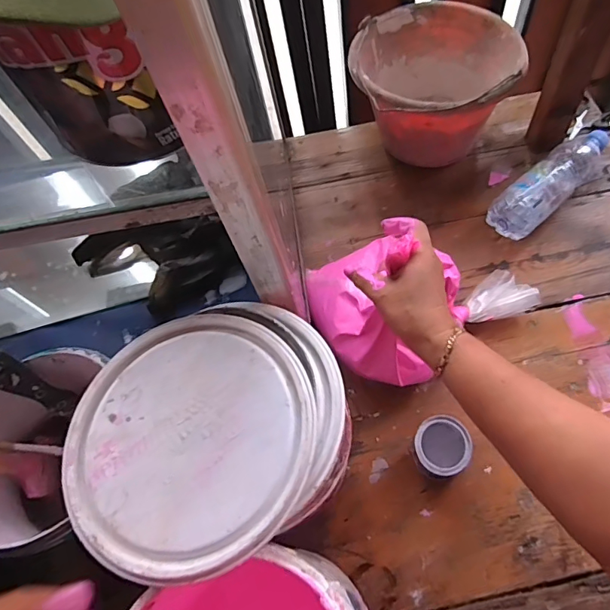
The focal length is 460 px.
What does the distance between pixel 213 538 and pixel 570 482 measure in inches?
10.00

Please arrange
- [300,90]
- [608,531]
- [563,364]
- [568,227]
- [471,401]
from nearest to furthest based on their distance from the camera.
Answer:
[608,531] < [471,401] < [563,364] < [568,227] < [300,90]

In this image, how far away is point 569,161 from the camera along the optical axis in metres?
0.598

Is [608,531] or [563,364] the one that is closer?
[608,531]

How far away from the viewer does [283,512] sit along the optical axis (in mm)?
331

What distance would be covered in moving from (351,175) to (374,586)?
0.532 meters

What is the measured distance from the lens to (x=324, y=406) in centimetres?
37.5

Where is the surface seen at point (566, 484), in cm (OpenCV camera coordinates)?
(19.3, 13.0, 34.0)

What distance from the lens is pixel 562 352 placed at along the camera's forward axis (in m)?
0.555

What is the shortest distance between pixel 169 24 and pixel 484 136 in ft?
2.102

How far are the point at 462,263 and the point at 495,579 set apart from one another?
0.363 meters

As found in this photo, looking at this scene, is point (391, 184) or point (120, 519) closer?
point (120, 519)

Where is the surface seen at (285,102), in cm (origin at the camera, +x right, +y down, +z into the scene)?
(-3.6, -39.8, 86.6)

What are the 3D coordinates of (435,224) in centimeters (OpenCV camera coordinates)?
(19.6, -12.2, 66.3)

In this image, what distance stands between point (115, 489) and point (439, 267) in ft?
1.039

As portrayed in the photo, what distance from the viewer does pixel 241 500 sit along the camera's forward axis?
1.108 feet

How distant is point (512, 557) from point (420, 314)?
0.277 m

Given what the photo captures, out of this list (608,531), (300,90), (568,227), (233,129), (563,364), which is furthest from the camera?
(300,90)

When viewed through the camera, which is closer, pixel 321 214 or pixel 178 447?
pixel 178 447

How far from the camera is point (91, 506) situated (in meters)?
0.350

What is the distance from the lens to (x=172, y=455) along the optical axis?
0.354m

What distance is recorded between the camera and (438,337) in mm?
405

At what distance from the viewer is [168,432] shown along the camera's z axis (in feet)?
1.184
